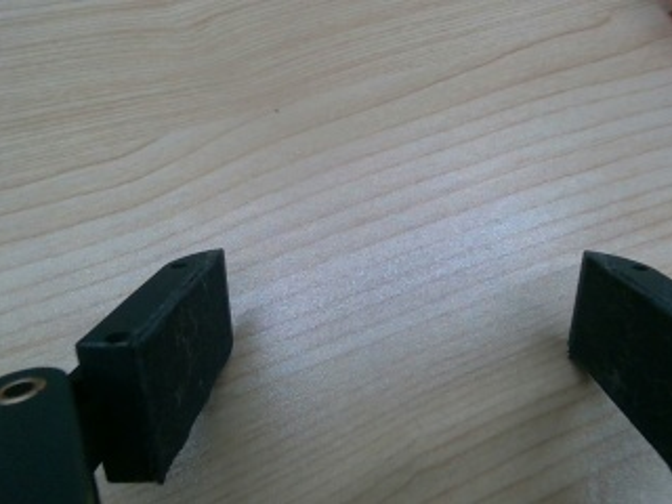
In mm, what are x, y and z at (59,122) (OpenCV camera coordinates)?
(-82, -38, 139)

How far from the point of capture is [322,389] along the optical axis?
0.323ft

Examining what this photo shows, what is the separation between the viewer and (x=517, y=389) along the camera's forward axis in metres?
0.097

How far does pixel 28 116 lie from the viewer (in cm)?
14.0

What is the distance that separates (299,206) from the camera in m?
0.121

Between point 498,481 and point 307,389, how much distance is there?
0.043m

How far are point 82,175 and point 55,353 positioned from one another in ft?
0.167

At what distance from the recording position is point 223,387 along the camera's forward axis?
10.0cm

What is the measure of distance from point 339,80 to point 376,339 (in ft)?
0.277

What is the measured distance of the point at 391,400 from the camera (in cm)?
9.7

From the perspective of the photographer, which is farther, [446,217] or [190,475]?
[446,217]

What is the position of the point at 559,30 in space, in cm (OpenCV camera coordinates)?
(7.7, -7.7, 15.3)

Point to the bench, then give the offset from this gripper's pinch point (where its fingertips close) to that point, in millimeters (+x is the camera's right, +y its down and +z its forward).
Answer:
(332, 127), offset (-16, -44, 22)

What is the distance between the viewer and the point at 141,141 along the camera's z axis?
0.134 m

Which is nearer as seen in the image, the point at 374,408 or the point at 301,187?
the point at 374,408

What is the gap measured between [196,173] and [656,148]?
0.131 meters

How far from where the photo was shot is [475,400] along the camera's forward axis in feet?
0.314

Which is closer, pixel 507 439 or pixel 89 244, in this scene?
pixel 507 439
